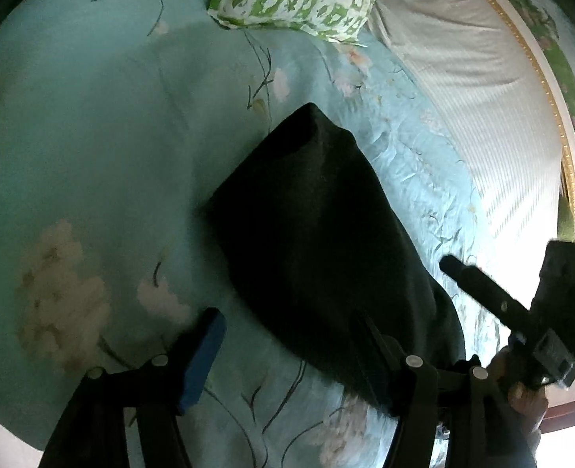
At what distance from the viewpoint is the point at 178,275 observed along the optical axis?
10.4 centimetres

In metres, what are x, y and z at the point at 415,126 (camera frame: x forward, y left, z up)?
(0.400, -0.250, 0.215)

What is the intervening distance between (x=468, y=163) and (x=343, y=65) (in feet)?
1.438

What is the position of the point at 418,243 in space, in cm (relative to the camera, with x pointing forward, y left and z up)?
(29.5, -17.7, -1.1)

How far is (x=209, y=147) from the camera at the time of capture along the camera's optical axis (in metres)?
0.130

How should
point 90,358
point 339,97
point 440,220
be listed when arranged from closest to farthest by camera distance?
point 90,358, point 339,97, point 440,220

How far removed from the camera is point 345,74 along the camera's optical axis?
11.29 inches

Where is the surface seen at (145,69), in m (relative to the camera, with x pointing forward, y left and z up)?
(0.111, 0.091, 0.109)

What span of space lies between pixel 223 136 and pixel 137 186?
0.202ft

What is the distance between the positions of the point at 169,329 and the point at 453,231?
1.669ft

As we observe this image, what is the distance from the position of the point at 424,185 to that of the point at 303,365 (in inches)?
14.11

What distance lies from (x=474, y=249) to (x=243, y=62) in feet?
2.049

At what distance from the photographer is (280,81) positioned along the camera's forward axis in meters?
0.181

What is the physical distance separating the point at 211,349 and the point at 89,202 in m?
0.087

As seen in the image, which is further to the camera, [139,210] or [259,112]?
[259,112]

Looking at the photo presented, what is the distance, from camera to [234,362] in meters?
0.111

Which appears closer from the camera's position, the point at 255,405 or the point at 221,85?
the point at 255,405

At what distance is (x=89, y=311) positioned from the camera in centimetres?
7.4

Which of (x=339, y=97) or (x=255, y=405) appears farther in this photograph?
(x=339, y=97)

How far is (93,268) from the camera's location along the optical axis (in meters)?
0.080

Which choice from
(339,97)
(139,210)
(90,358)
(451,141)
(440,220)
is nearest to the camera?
(90,358)

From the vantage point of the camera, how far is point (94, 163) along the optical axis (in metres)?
0.087

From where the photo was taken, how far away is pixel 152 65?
115 mm
